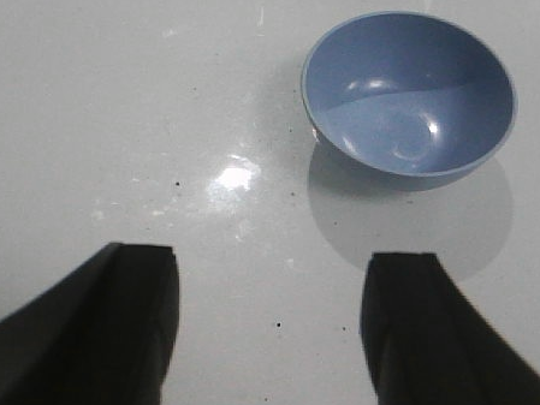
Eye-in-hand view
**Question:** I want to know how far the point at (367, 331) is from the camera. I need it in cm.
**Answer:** 10.9 cm

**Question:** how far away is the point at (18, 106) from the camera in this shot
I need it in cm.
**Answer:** 42.9 cm

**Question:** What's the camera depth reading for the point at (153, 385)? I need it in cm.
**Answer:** 9.5 cm

